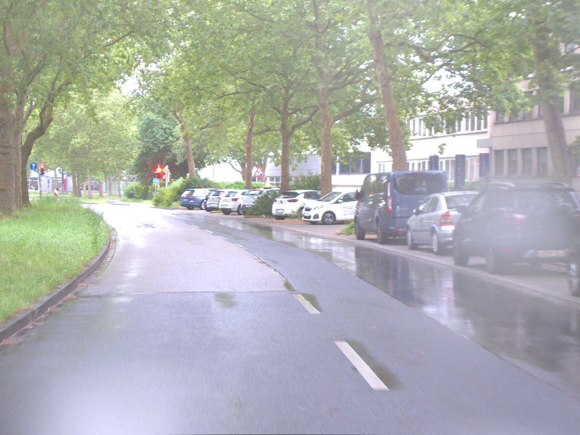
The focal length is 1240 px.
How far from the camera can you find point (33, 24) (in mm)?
40036

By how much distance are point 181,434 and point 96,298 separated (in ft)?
36.0

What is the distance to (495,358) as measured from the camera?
11.5m

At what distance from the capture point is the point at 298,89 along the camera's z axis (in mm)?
64950

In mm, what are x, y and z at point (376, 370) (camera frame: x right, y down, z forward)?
(742, 1308, 10703)

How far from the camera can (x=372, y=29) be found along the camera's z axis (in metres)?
49.7

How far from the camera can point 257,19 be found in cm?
5381

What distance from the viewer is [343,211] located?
173 feet

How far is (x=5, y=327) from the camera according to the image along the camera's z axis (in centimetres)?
1312

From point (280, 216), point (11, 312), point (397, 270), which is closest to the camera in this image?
point (11, 312)

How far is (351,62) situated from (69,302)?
40.2 metres

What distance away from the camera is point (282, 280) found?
830 inches

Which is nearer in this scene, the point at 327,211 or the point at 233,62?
the point at 327,211

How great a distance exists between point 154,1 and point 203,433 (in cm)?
4641

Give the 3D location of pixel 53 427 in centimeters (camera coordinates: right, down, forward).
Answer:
(-156, 137, 816)

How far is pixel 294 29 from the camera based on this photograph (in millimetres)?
53024

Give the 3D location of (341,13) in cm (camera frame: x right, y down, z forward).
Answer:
(213, -834, 5110)

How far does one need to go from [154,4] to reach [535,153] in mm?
21665

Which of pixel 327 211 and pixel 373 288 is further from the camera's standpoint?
pixel 327 211

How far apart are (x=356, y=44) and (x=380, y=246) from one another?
61.3ft

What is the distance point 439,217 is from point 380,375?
18.8m

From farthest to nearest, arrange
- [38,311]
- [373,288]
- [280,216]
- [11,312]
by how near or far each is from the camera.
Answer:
[280,216] > [373,288] > [38,311] > [11,312]

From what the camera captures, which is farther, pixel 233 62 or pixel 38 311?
pixel 233 62
